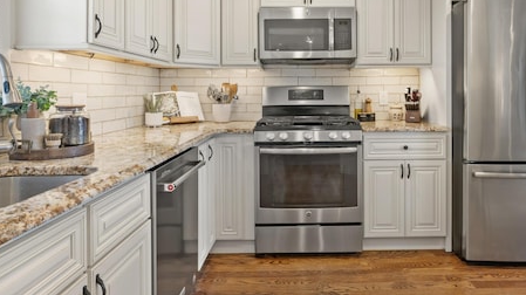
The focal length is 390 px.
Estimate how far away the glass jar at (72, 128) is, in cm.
164.2
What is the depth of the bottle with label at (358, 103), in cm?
351.2
